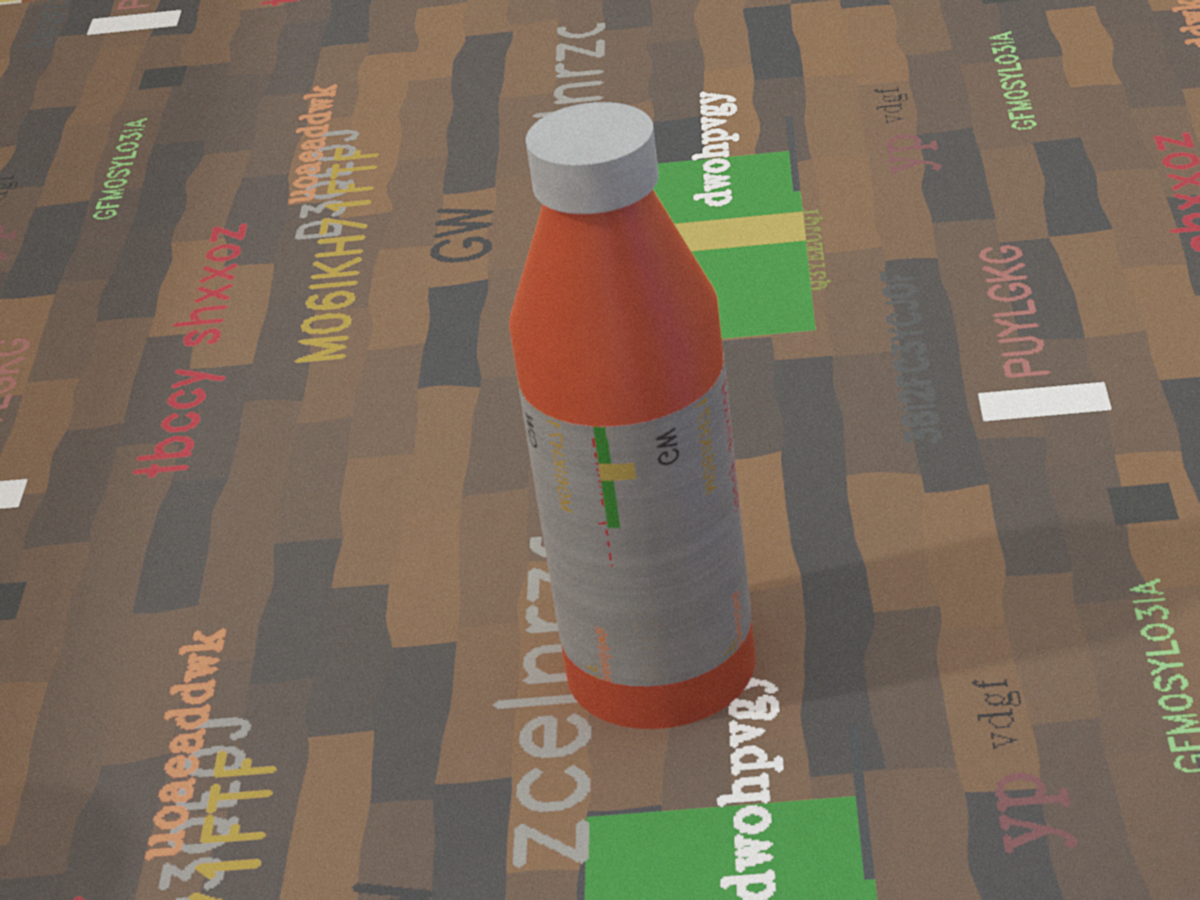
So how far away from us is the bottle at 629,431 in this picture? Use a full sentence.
The z-distance from the camera to the bottle at 629,431 is 24.2 inches.
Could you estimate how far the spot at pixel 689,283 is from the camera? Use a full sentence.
In camera coordinates, the spot at pixel 689,283 has a depth of 24.1 inches.
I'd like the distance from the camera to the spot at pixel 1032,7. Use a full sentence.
The distance between the camera and the spot at pixel 1032,7 comes out to 38.7 inches.
